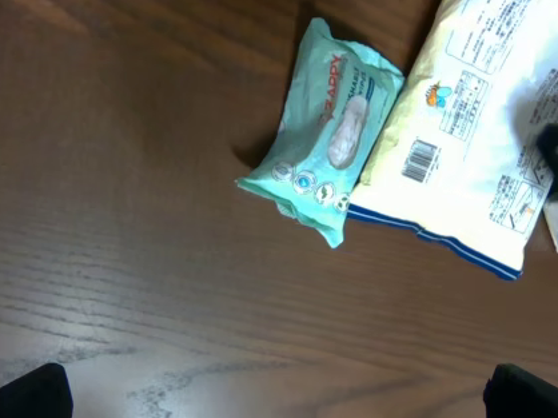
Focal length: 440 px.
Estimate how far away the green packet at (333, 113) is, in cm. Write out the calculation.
True size ≈ 11.6 cm
Endpoints: (287, 215), (365, 45)
Apparent size = √((365 − 287)² + (215 − 45)²) = 187 px
Distance = focal length × true size / apparent size = 440 × 11.6 / 187 = 27.3 cm
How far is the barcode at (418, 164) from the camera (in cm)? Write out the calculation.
True size ≈ 2.3 cm
Endpoints: (411, 178), (428, 145)
Apparent size = √((428 − 411)² + (178 − 145)²) = 37 px
Distance = focal length × true size / apparent size = 440 × 2.3 / 37 = 27.4 cm
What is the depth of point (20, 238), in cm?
25.0
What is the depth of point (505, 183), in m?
0.27
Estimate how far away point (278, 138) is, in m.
0.27
